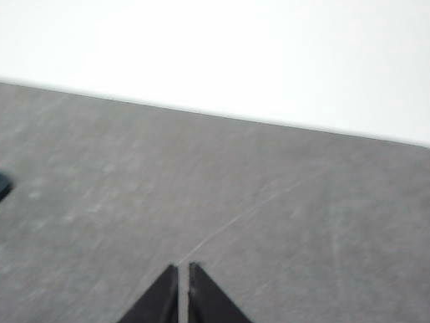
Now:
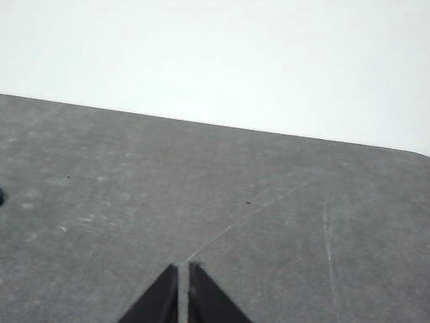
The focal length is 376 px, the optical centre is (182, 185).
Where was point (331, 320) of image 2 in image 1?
[336, 314]
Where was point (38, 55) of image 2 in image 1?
[46, 44]
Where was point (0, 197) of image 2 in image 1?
[7, 185]
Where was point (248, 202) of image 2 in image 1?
[254, 194]
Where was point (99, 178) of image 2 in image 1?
[106, 168]
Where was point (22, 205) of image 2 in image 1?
[29, 194]
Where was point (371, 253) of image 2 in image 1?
[378, 247]
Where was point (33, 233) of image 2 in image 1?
[40, 222]
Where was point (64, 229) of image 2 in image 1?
[71, 219]
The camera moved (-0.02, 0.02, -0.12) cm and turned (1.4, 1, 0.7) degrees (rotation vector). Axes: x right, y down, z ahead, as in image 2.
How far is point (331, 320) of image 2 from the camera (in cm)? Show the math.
Match in image 1: (336, 314)
Lens distortion: small
With the camera's turn undone = (336, 314) rotated by (-1.4, -1, -0.7) degrees = (331, 322)
Parallax in y = 322 − 320 = 2 px, too small to triangulate
Estimated depth ≈ 31.2 cm
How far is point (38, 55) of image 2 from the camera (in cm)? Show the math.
Match in image 1: (46, 44)
Lens distortion: small
With the camera's turn undone = (46, 44) rotated by (-1.4, -1, -0.7) degrees = (38, 55)
Parallax in x = 38 − 38 = 0 px, too small to triangulate
Estimated depth ≈ 69.9 cm
